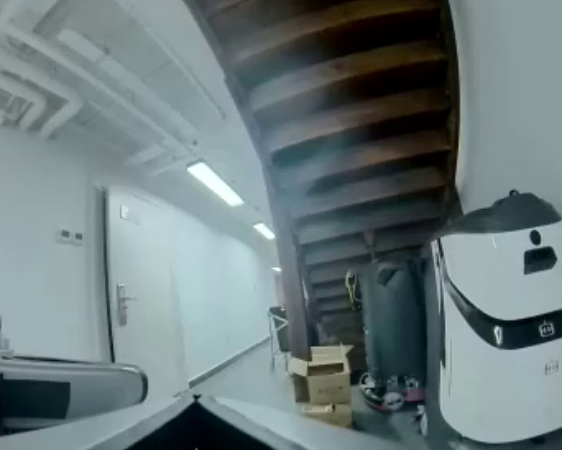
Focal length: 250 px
Question: Is the gap between the camera and the spot at column 301, row 59 smaller than 0.7 m?
Answer: no

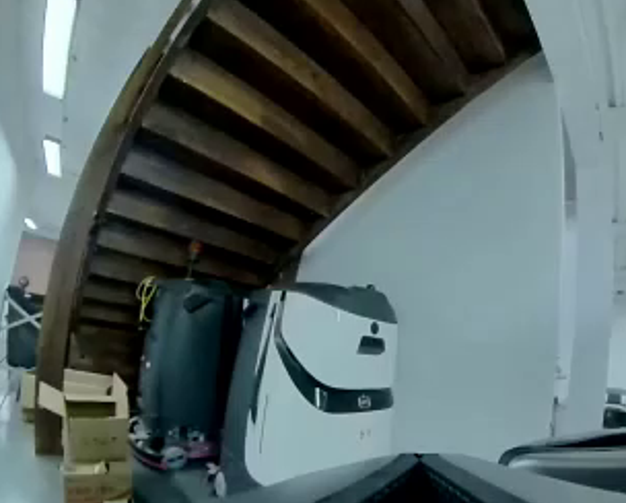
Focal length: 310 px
Question: Is the gap between the camera and the spot at column 320, row 159 smaller than 0.9 m?
Answer: no

